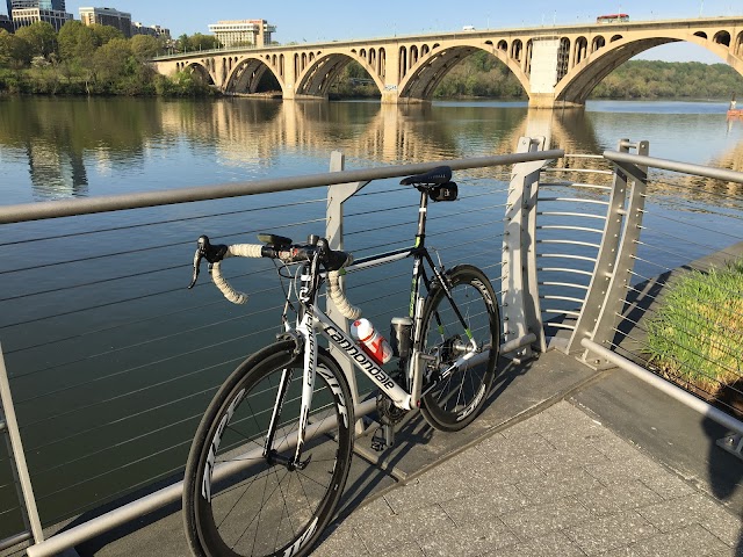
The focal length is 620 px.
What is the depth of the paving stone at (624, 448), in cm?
292.8
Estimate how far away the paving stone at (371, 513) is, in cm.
243.9
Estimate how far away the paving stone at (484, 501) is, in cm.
250.4
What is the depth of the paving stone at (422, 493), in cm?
257.6
